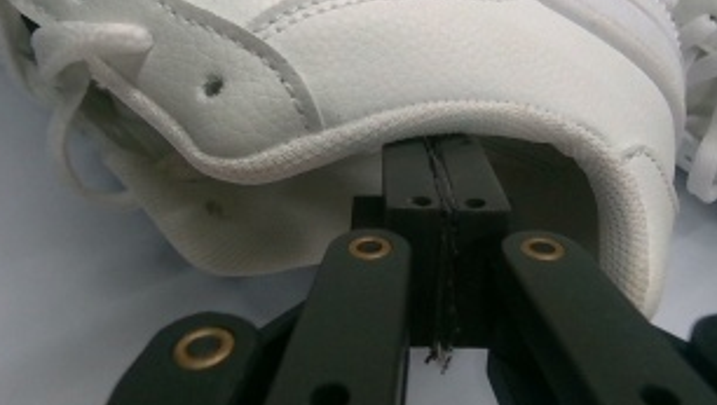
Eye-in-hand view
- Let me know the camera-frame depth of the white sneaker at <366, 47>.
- 8.9 cm
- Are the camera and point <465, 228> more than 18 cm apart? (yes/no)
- No
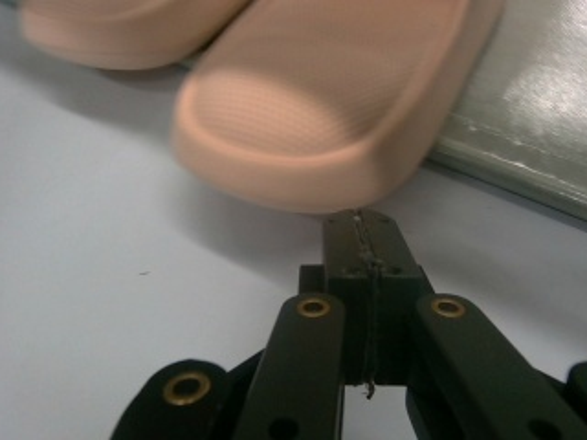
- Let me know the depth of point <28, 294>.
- 15.3 cm
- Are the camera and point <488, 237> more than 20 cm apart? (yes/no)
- No
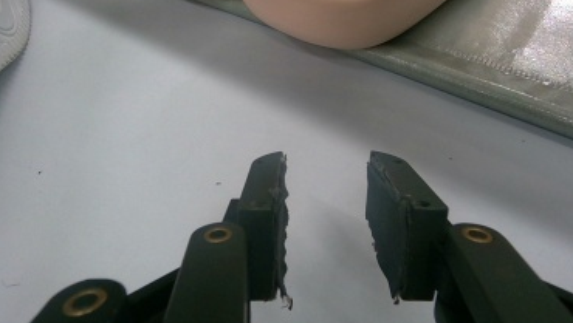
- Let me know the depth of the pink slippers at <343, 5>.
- 14.4 cm
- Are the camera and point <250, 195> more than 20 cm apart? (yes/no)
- No
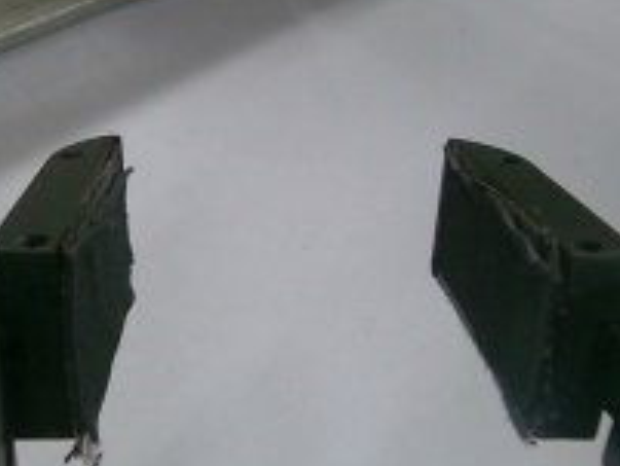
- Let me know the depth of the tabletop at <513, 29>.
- 33.9 cm
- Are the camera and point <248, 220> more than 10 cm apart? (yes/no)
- Yes
